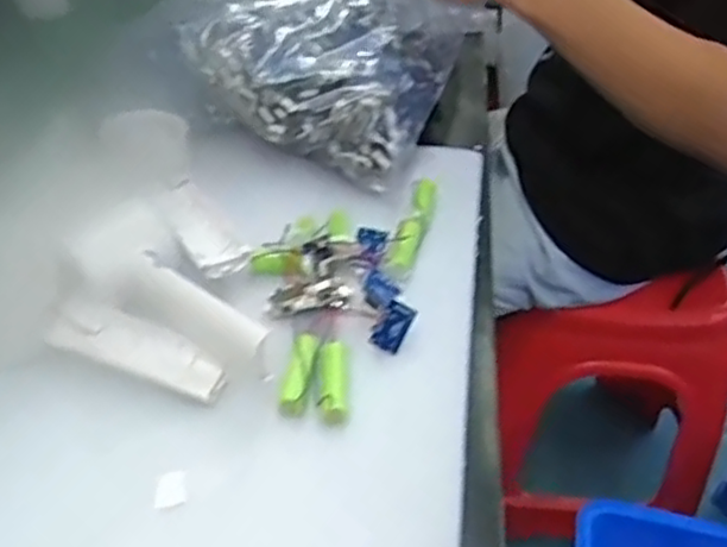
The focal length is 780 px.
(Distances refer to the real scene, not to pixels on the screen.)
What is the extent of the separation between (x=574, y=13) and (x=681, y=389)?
601 mm

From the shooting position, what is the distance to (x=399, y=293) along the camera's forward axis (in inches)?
18.91

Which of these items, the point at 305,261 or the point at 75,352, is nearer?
the point at 75,352

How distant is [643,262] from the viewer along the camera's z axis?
0.885 m

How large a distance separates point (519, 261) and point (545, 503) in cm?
43.2

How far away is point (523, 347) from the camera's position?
981 mm

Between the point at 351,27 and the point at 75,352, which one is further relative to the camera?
the point at 351,27

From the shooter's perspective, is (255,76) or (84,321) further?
(255,76)

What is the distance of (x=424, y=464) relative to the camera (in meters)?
0.401

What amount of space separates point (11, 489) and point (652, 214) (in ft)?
2.288

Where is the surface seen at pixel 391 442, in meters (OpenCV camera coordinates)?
(0.015, 0.089, 0.407)

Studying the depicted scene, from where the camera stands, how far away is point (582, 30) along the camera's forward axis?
0.592 m

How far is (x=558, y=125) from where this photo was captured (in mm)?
831

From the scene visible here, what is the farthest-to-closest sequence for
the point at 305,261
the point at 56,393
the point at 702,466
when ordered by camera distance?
the point at 702,466 → the point at 305,261 → the point at 56,393

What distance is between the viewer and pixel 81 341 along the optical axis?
0.419 metres

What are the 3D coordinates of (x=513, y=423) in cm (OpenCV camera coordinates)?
(20.3, 20.3, 105.0)

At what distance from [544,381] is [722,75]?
0.514 m

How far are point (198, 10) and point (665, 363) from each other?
0.707 meters

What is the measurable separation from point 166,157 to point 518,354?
1.962 ft

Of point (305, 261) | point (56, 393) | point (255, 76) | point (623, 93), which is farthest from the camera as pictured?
point (623, 93)

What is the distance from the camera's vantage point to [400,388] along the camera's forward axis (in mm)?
428

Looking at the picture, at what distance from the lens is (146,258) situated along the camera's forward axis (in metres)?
0.439

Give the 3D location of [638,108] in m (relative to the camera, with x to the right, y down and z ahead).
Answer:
(0.225, -0.135, 0.637)
